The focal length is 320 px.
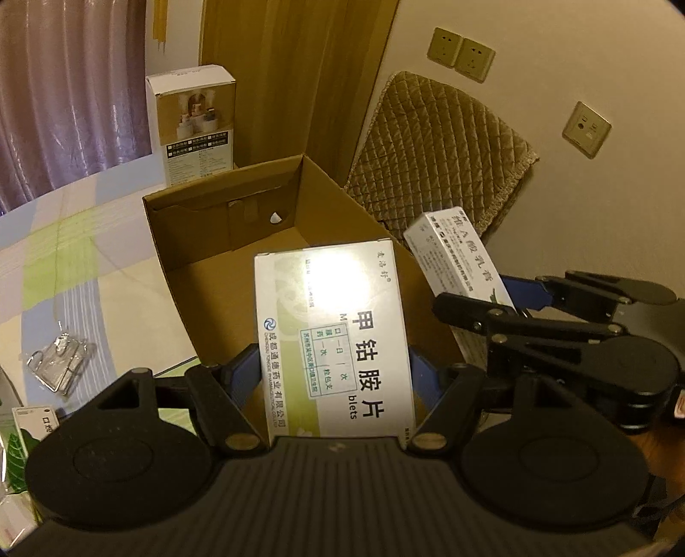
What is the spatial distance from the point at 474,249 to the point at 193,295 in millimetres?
331

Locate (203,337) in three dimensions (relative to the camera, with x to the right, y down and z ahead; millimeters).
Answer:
(-156, 76, 346)

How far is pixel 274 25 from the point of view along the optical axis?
50.9cm

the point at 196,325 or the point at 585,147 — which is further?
the point at 585,147

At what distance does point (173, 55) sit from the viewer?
0.61m

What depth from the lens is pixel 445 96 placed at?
62.5 centimetres

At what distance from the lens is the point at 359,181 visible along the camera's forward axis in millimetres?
899

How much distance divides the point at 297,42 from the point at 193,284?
57.1 cm

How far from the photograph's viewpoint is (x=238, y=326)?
1.203 feet

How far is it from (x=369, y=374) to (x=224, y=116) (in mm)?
484

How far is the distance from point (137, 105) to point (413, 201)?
1.26 meters

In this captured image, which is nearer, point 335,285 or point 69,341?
point 335,285

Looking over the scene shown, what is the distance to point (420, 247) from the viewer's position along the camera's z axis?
20.1cm

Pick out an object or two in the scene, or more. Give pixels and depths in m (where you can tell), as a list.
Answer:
- tall white product box (193, 124): 0.435 m
- clear packet (58, 360)
- open cardboard box (206, 249): 0.406 m
- wide white-and-green medicine box (334, 334): 0.147 m
- checked tablecloth (77, 266): 0.361 m

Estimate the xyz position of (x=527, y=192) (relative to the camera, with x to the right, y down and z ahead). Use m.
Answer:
(0.430, -0.180, 0.611)

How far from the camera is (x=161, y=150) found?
1.414 feet

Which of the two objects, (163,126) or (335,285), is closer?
(335,285)

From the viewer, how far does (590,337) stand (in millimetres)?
107
